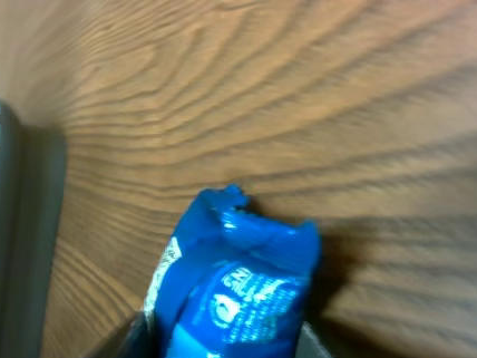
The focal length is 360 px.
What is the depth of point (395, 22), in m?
0.090
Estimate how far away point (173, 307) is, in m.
0.085
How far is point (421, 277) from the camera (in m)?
0.079
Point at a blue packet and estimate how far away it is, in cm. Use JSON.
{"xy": [227, 291], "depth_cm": 7.8}
